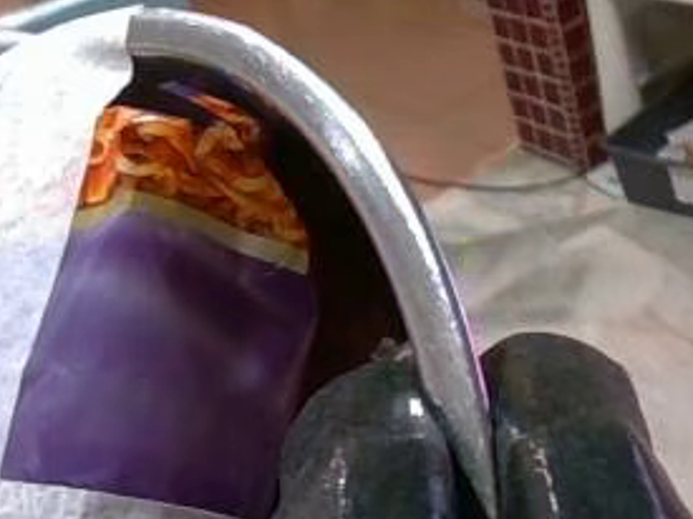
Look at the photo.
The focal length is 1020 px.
Guess how far point (x=472, y=510) is from the lens.
Answer:
Estimated at 0.072 m.
Guess how far point (x=522, y=308) is from the lens.
Answer:
Estimated at 1.395 m.
Guess how far point (x=202, y=79) is from the lens.
Answer:
Estimated at 0.128 m.
Guess how far point (x=286, y=353) is from the lens.
Answer:
Estimated at 0.119 m.
Guess how far point (x=328, y=306) is from the lens.
Answer:
Estimated at 0.123 m.
Guess how far point (x=532, y=303) is from the lens.
Answer:
Estimated at 1.397 m.
What depth would a depth sensor at the camera report for point (x=54, y=374)?
Answer:
0.111 m.
